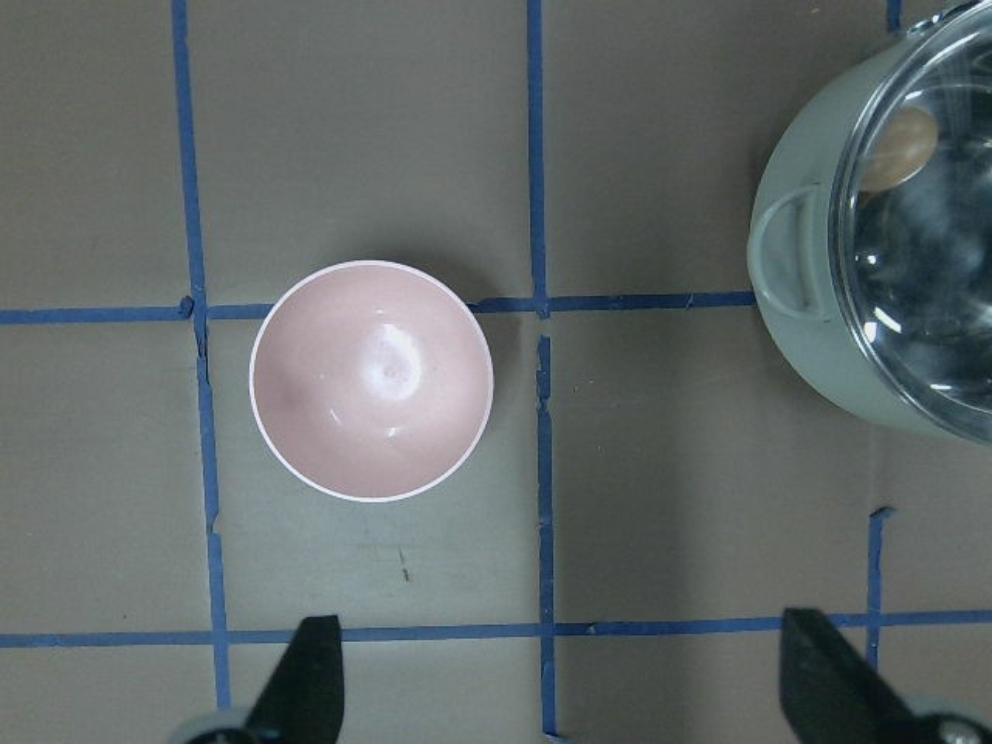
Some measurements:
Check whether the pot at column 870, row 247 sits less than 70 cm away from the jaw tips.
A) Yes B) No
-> A
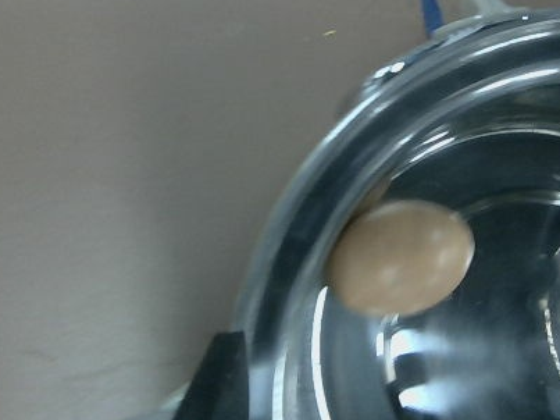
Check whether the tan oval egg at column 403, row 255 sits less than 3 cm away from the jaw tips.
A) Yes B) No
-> B
